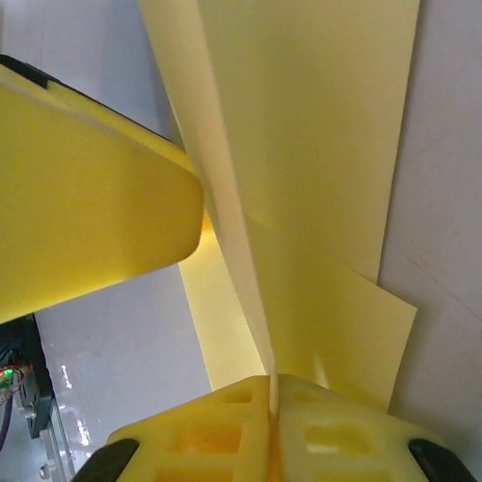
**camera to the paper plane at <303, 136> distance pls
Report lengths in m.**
0.087 meters

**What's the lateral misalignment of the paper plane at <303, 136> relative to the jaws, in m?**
0.006 meters right

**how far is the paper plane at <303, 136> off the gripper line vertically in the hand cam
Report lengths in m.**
0.055 meters up

